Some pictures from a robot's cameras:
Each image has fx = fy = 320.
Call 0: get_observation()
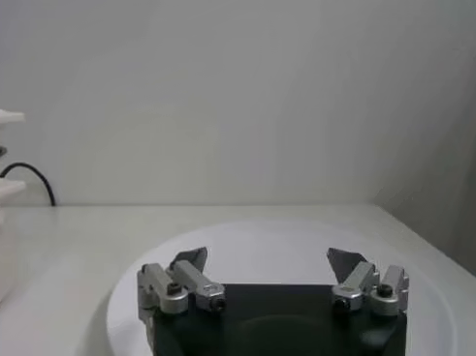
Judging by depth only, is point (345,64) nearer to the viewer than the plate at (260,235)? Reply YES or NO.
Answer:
NO.
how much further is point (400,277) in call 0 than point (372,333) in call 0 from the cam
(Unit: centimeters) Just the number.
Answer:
3.2
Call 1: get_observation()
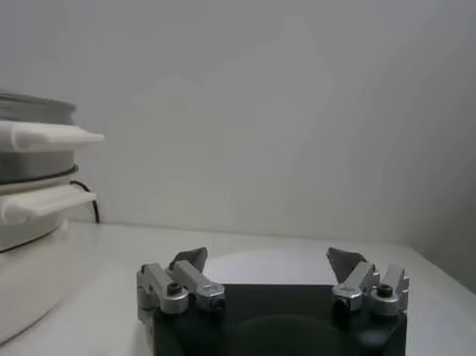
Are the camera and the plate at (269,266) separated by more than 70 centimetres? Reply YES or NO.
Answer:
NO.
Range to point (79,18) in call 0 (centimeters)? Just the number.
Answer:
53.8
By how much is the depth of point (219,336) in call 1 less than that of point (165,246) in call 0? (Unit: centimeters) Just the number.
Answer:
26.1
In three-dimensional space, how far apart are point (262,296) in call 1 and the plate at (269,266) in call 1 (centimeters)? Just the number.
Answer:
29.7
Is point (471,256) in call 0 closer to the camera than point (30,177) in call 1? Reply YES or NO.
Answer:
NO.
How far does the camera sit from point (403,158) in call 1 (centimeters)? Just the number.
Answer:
60.2
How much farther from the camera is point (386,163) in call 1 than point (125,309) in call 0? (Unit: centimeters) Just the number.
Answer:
32.5
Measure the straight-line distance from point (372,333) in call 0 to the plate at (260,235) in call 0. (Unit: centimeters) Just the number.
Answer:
32.0
